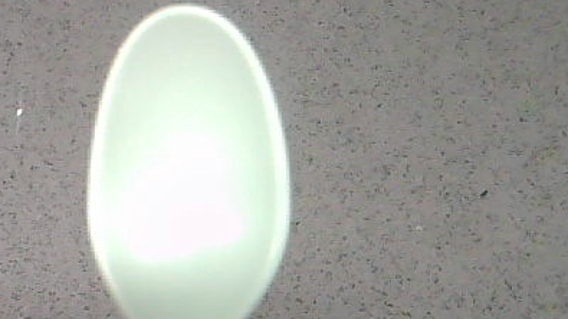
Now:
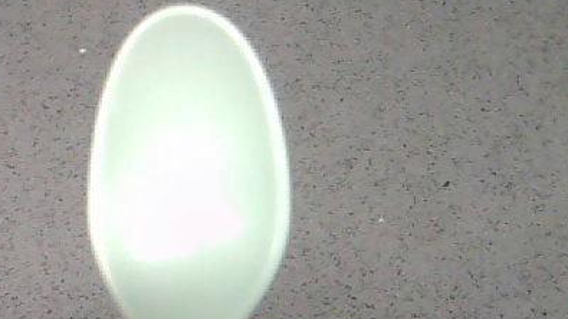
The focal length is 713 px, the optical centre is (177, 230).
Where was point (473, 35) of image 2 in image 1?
[512, 44]
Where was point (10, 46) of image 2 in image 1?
[50, 43]
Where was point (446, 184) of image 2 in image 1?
[484, 193]
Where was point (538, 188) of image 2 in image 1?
out of view
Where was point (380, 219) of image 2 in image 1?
[417, 226]
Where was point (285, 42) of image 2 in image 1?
[324, 46]
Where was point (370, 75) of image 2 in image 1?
[408, 82]
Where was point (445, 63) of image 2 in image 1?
[483, 72]
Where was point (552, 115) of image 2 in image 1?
out of view
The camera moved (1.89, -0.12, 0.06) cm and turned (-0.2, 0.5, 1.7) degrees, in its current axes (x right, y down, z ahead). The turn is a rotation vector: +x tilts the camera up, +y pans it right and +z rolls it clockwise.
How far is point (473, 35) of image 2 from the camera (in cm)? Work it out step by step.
Same point in image 1: (512, 44)
Lens distortion: small
Corrected for the turn = (512, 44) rotated by (0.2, -0.5, -1.7) degrees = (499, 32)
Shift in x = 499 - 473 = 26 px
Pixels from centre = 499 - 177 = 322 px
Depth = (focal length × move right - pixels from centre × move ahead) / shift = (713 × 1.89 - 322 × 0.06) / 26 = (1347.57 - 19.32) / 26 = 1328.25 / 26 = 51.1 cm
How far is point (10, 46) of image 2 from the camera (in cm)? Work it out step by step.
Same point in image 1: (50, 43)
Lens distortion: small
Corrected for the turn = (50, 43) rotated by (0.2, -0.5, -1.7) degrees = (38, 44)
Shift in x = 38 - 10 = 28 px
Pixels from centre = 38 - 177 = -139 px
Depth = (focal length × move right - pixels from centre × move ahead) / shift = (713 × 1.89 - (-139) × 0.06) / 28 = (1347.57 - (-8.34)) / 28 = 1355.91 / 28 = 48.4 cm
